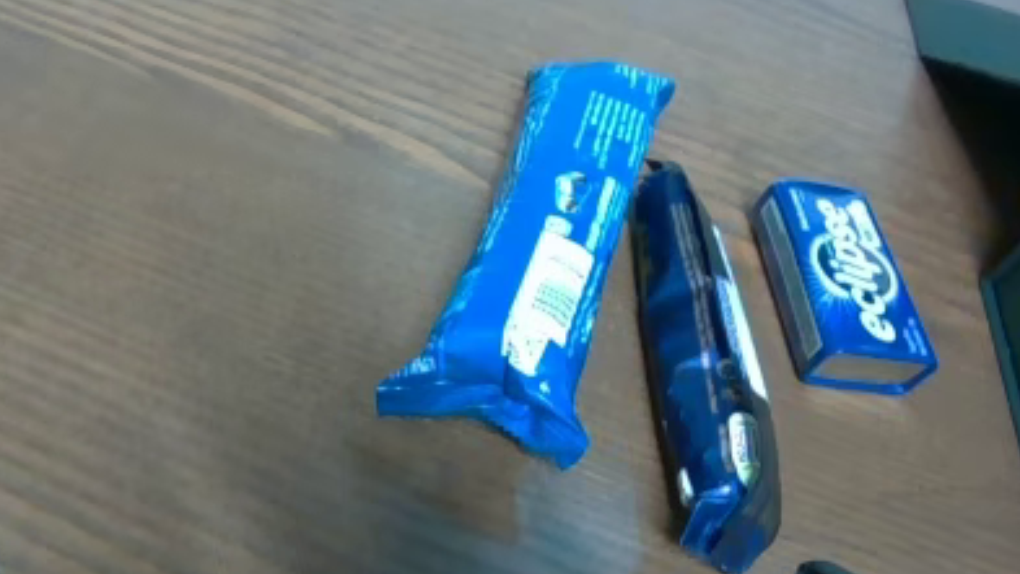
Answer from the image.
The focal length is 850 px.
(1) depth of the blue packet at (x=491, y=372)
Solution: 21.7cm
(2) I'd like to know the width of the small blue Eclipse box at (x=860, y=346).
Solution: 4.3cm
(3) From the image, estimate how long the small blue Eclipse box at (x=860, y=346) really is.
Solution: 8.1cm
